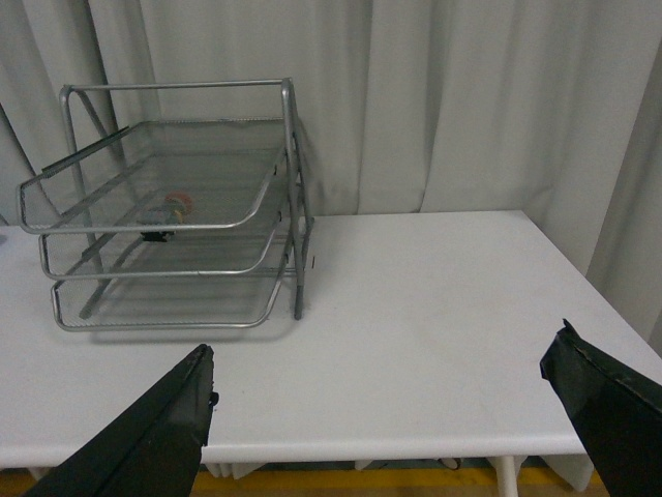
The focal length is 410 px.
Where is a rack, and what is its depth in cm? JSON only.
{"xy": [143, 256], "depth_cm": 65.1}
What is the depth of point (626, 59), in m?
0.549
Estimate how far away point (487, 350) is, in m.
0.458
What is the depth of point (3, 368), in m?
0.464
